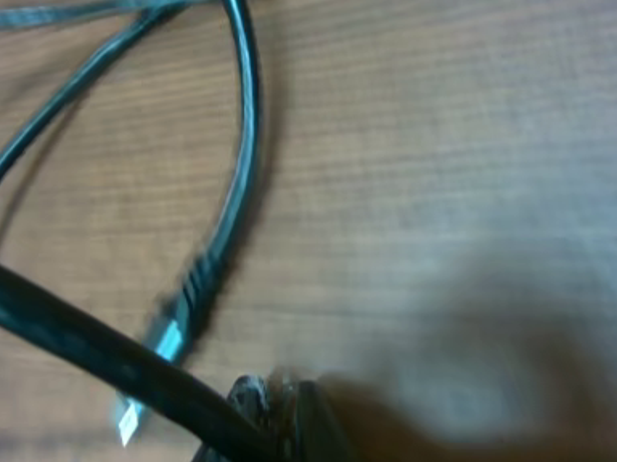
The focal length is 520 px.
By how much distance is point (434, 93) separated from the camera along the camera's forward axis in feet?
0.35

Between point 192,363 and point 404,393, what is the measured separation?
0.148ft

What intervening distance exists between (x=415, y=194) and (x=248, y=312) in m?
0.04

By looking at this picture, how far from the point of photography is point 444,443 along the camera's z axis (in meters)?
0.09

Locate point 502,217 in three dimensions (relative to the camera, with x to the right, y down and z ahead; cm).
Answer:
(3.5, -0.3, 9.6)

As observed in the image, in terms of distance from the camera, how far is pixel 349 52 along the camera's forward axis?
0.381 feet

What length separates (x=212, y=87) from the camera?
0.13 m

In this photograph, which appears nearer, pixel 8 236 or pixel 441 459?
pixel 441 459

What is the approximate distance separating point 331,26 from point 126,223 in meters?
0.07

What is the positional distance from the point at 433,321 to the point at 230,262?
45mm

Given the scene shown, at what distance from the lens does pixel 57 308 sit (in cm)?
5.4

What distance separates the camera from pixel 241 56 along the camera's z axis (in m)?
0.12

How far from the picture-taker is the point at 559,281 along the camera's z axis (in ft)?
0.30

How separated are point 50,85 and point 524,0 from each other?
12.9 centimetres

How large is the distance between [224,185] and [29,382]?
69mm

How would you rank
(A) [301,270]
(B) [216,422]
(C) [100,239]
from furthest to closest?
(C) [100,239] → (A) [301,270] → (B) [216,422]

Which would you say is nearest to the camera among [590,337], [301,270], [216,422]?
[216,422]

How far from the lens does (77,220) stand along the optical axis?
13.4 cm

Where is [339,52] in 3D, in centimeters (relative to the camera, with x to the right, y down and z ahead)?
(0.7, -4.1, 11.7)

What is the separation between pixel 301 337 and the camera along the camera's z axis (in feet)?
0.34

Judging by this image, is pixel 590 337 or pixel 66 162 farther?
pixel 66 162

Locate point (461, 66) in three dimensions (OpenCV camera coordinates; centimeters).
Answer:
(3.1, -3.3, 10.6)

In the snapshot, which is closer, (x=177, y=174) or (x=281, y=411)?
(x=281, y=411)
